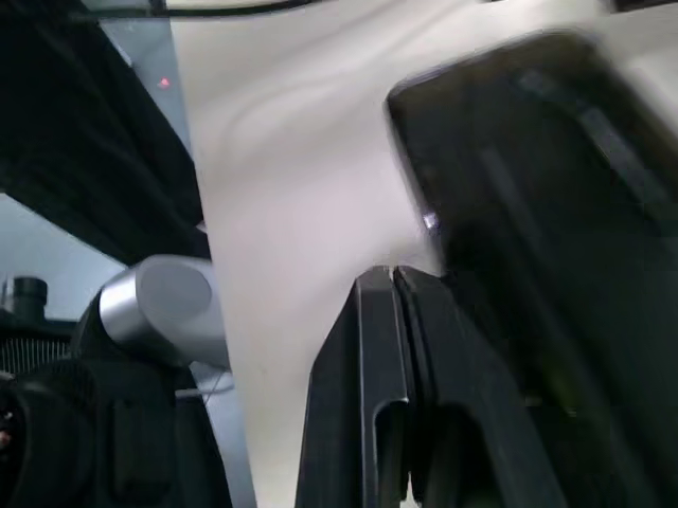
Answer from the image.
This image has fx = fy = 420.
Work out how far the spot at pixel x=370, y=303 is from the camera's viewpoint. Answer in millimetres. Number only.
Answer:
73
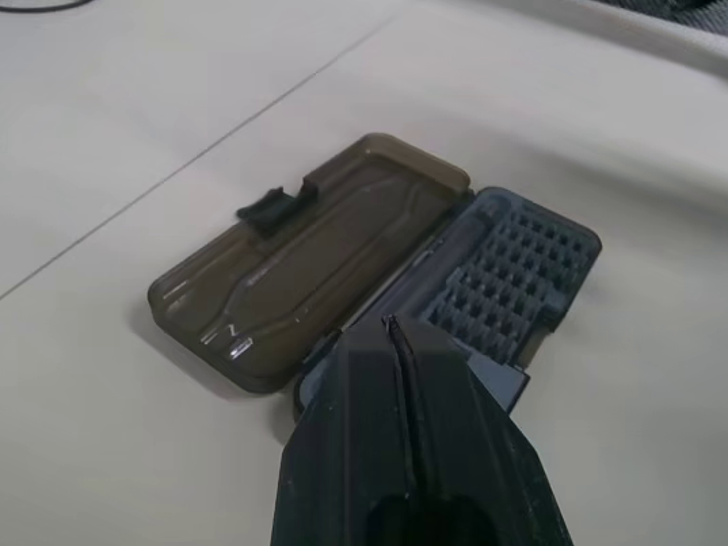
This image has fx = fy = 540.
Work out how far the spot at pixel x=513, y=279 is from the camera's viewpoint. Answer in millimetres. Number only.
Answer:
286
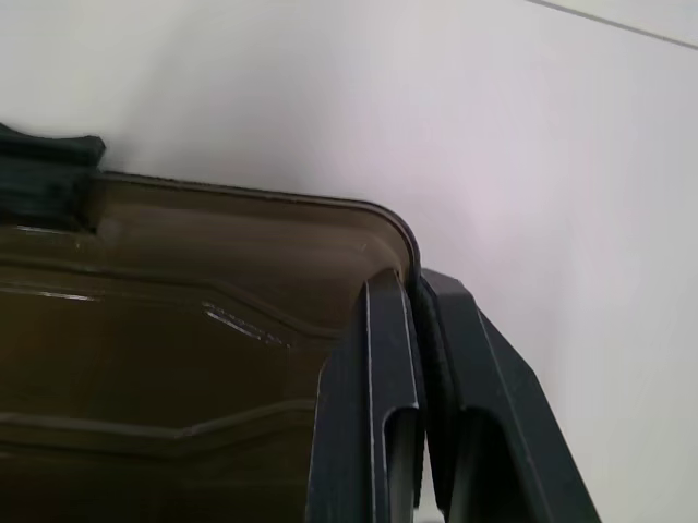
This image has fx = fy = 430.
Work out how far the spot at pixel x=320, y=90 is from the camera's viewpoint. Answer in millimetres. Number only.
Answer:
139
